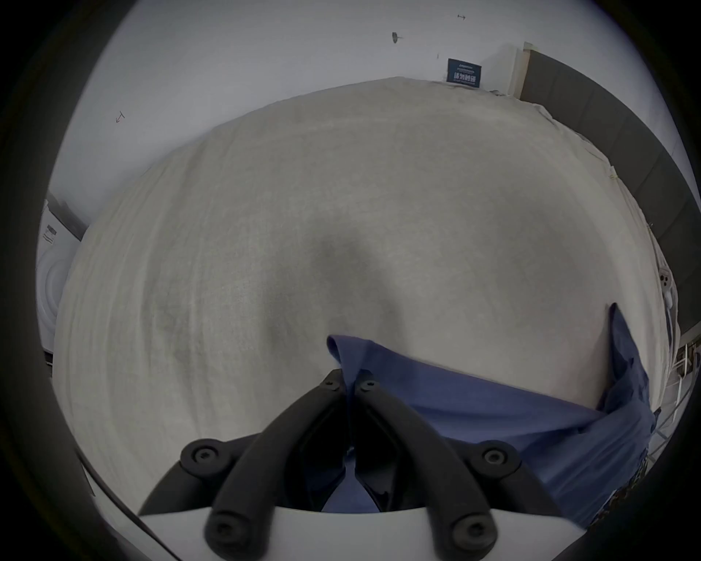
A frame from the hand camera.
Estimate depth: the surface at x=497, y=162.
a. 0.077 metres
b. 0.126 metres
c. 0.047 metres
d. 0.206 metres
d
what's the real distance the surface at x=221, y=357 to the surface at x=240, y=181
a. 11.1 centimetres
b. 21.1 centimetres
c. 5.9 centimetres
b
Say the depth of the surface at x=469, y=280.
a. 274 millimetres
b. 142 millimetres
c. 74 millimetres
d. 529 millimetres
b
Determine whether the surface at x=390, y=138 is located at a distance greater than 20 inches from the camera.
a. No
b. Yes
a
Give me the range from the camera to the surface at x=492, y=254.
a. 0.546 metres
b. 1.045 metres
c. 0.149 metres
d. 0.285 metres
c
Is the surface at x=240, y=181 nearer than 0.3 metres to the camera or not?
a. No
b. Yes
b
